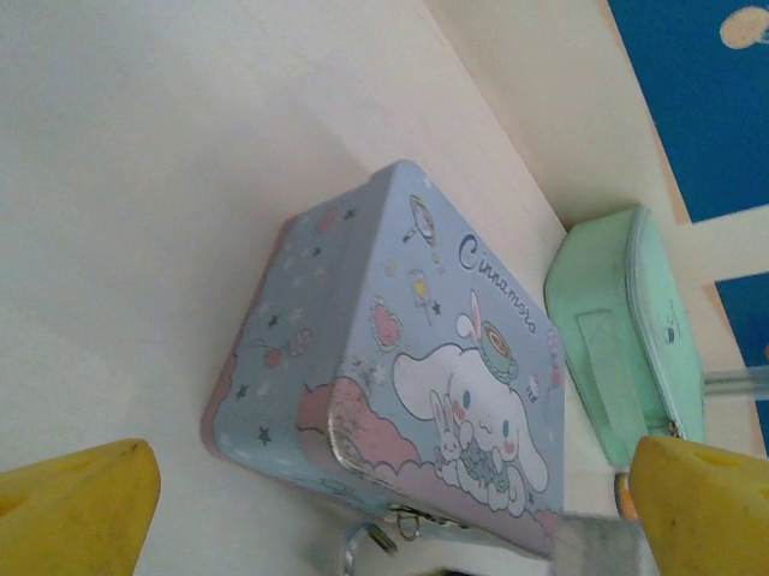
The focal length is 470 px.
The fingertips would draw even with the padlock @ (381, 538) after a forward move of 9.0 centimeters.
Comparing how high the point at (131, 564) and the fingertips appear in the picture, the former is lower.
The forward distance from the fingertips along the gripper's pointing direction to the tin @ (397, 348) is 7.2 centimeters.
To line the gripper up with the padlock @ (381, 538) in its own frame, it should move 0.4 centimeters left and 14.5 centimeters down.
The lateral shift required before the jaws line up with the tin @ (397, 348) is 0.2 centimeters right.
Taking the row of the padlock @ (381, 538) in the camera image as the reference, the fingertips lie above it.
